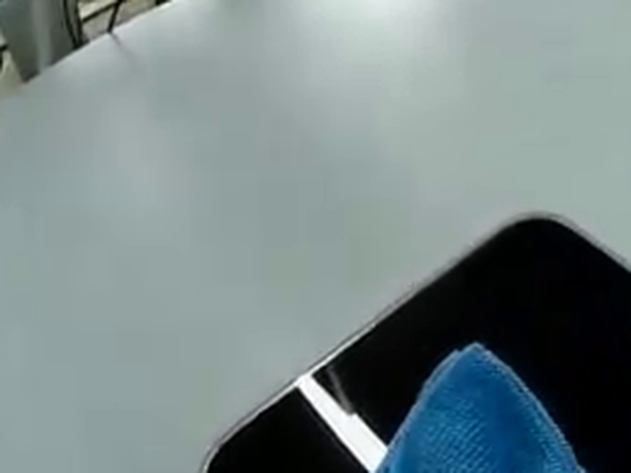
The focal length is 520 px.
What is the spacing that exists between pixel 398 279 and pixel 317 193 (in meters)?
0.062

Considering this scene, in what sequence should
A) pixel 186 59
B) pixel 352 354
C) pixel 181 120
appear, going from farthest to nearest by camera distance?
pixel 186 59, pixel 181 120, pixel 352 354

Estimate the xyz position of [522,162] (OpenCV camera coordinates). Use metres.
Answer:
(0.093, -0.036, 0.219)

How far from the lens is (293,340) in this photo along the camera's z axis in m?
0.181

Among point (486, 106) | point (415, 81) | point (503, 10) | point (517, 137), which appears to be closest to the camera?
point (517, 137)

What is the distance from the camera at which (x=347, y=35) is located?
0.341 meters

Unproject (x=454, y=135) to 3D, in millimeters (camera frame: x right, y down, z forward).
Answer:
(66, -50, 241)

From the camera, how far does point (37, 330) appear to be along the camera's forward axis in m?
0.216

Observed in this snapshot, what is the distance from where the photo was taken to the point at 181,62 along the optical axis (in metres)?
0.370

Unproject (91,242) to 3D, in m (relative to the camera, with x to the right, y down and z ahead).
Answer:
(-0.116, 0.000, 0.247)

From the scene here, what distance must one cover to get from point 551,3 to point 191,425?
0.373 meters

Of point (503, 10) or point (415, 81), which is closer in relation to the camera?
point (415, 81)

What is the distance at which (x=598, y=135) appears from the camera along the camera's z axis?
22.4cm

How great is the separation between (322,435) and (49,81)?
17.33 inches

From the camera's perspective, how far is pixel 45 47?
171.6 cm

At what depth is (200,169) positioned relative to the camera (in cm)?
26.4

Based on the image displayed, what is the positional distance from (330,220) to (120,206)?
0.393 ft

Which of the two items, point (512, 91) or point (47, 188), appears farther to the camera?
point (47, 188)

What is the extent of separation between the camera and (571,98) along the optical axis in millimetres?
248

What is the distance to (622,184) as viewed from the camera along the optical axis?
0.199 metres

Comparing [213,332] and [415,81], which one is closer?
[213,332]

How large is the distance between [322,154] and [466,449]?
0.169m

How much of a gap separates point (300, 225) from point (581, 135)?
0.142m
